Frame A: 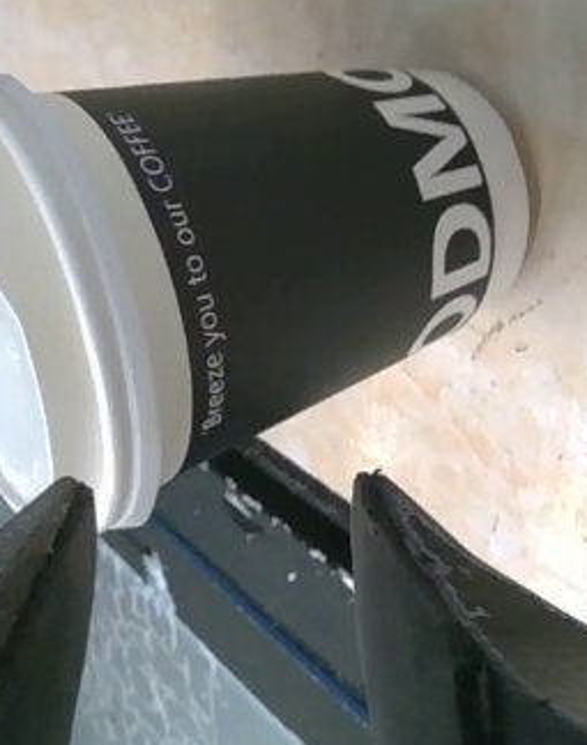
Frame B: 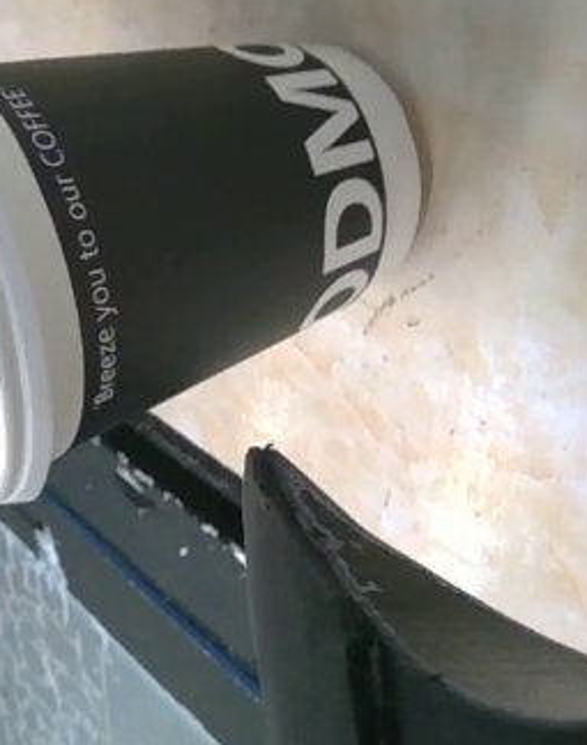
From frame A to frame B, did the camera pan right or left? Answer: right
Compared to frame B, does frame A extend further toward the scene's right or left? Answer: left
